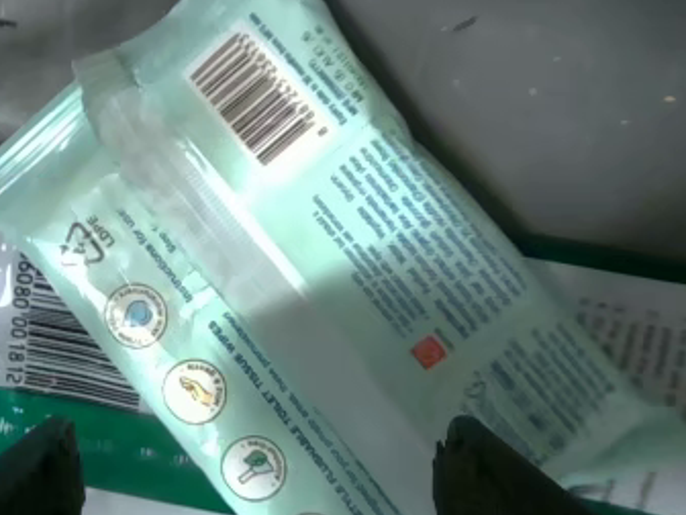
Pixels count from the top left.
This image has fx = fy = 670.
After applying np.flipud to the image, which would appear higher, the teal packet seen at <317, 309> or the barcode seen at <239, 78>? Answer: The teal packet
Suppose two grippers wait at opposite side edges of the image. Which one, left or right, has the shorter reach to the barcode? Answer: Left
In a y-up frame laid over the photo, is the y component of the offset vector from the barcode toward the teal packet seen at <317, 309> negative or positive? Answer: Negative
